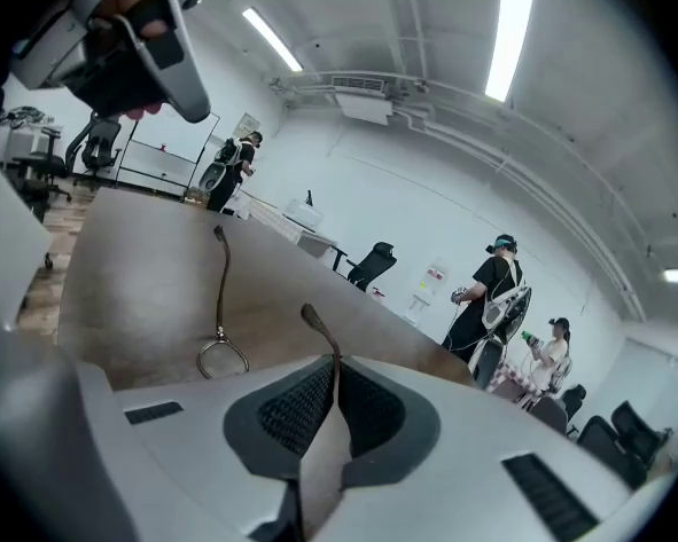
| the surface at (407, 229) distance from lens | 2.32 m |
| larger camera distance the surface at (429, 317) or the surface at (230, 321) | the surface at (429, 317) |
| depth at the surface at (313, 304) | 0.41 m |
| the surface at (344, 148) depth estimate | 2.73 m |
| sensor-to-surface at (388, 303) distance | 2.36 m |
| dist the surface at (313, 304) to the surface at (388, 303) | 2.12 m |
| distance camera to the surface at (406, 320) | 2.09 m |
